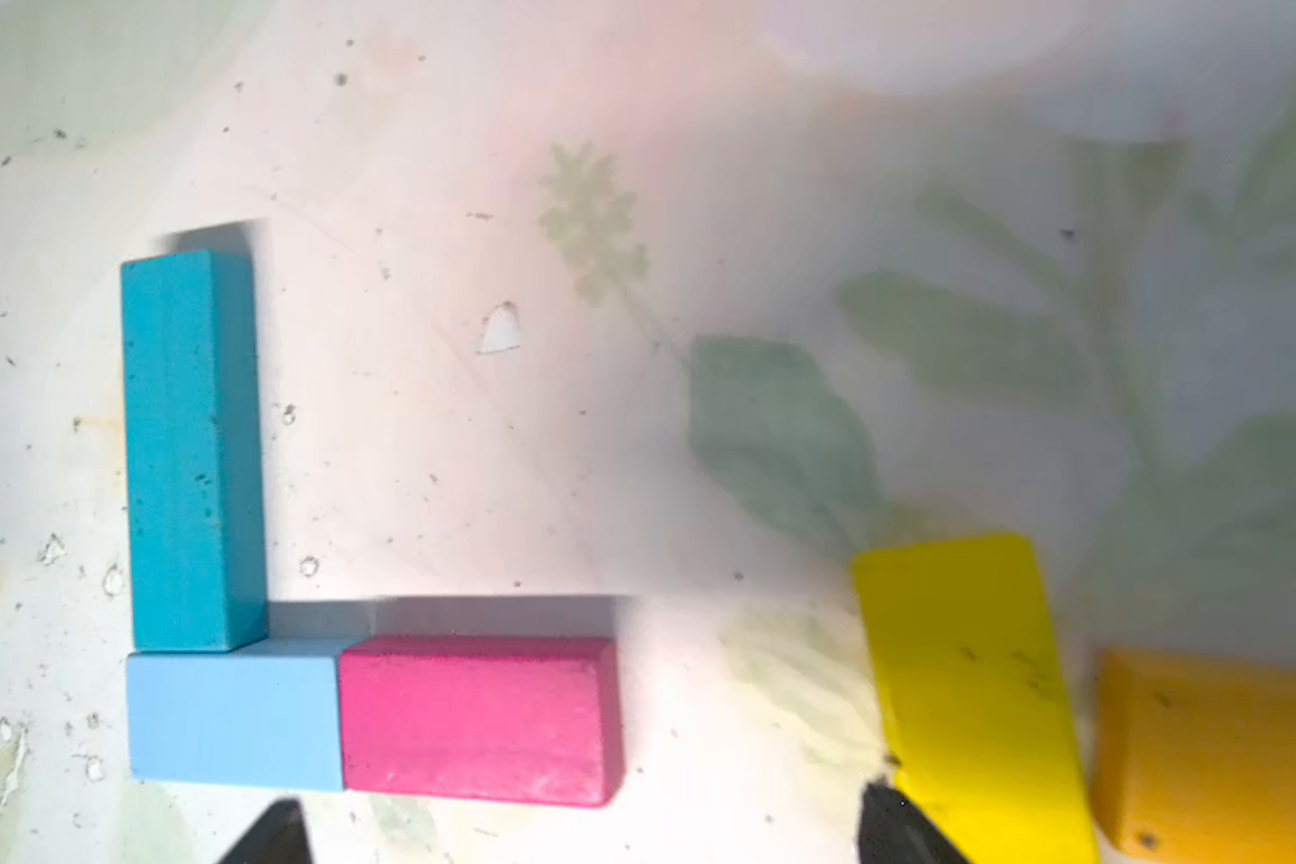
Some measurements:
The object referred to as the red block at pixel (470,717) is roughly 61 mm long.
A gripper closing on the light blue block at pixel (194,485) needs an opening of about 32 mm.
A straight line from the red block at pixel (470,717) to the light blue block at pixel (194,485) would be 83 mm long.
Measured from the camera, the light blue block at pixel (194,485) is 179 mm away.
